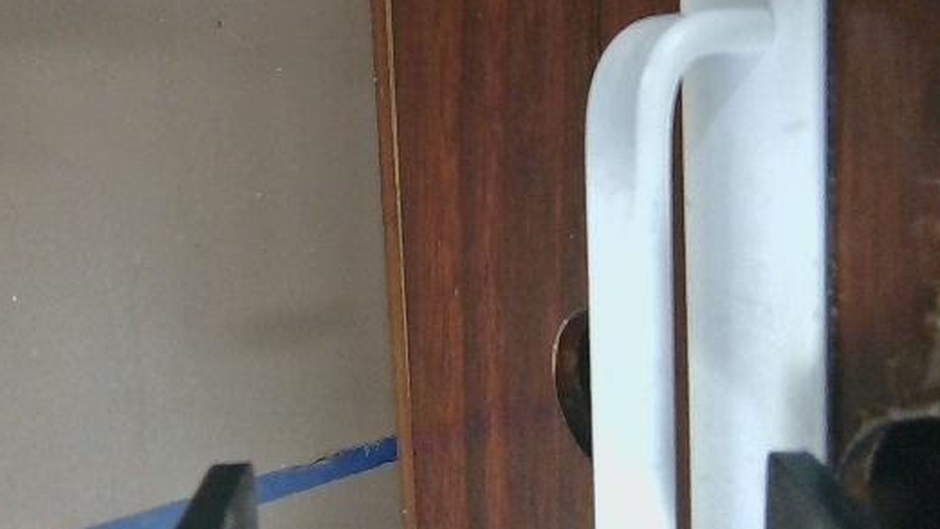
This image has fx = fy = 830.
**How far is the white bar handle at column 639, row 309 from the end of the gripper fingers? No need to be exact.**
Approximately 5 cm.

